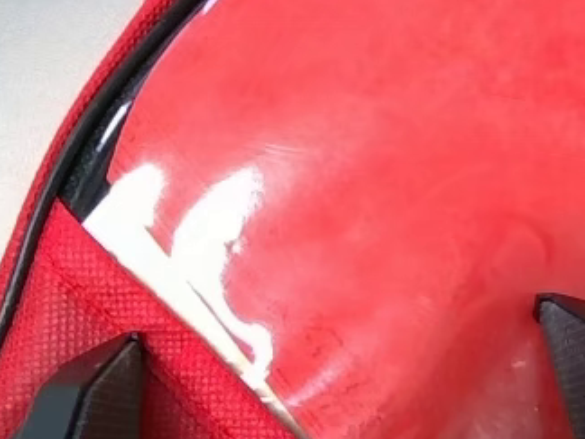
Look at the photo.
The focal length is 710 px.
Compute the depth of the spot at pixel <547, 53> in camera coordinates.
It's about 12.8cm away.
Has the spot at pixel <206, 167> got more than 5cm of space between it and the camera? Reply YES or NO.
YES
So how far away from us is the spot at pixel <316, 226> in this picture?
It's 12.2cm away.
